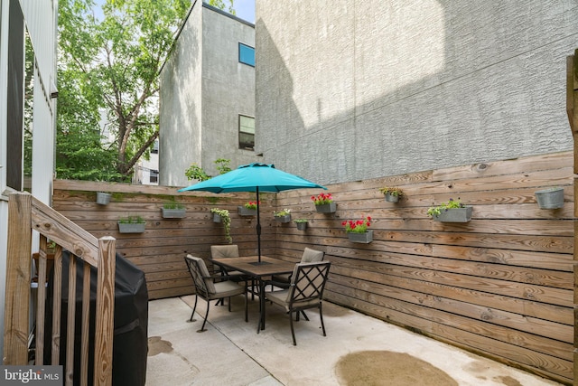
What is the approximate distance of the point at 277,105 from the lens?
21.1 ft

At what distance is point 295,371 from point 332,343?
70cm

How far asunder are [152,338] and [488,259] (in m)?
3.60

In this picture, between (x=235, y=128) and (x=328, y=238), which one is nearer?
(x=328, y=238)

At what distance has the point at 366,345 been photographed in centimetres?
328

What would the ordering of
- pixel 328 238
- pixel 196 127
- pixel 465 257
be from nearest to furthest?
pixel 465 257
pixel 328 238
pixel 196 127

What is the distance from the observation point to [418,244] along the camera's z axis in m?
3.68

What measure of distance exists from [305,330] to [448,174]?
2412mm

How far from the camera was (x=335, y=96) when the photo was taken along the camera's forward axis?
16.7ft

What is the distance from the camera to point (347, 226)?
4270 mm

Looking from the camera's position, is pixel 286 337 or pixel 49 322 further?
pixel 286 337

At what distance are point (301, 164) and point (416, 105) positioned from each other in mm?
2416

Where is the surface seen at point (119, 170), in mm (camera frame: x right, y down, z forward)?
(-7179, -957, 13258)

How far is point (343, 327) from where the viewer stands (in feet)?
12.5

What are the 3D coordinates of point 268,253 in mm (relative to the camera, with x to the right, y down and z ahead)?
(-389, 1157, 5980)

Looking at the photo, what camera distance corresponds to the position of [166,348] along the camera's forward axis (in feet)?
10.5

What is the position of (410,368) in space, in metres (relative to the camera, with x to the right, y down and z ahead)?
(1.09, 1.57, 2.81)

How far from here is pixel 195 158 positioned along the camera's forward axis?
349 inches

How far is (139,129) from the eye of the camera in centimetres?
1407

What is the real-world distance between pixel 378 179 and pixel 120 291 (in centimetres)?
329

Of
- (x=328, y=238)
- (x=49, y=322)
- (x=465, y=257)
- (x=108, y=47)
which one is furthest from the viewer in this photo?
(x=108, y=47)

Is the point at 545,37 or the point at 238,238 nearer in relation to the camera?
the point at 545,37

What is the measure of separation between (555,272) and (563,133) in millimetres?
1196
